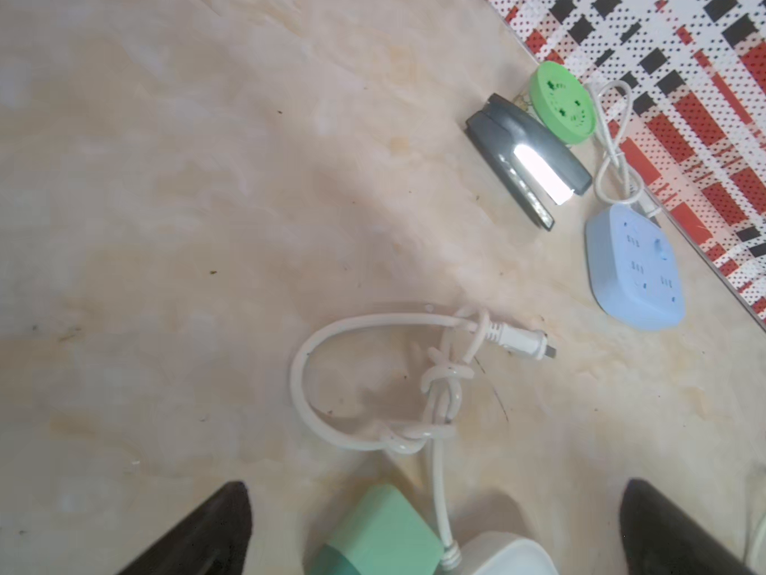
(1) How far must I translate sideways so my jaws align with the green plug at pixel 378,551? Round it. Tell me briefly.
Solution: 1 inch left, roughly.
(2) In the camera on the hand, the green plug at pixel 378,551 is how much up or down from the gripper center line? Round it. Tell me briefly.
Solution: Nudge it 3 inches down.
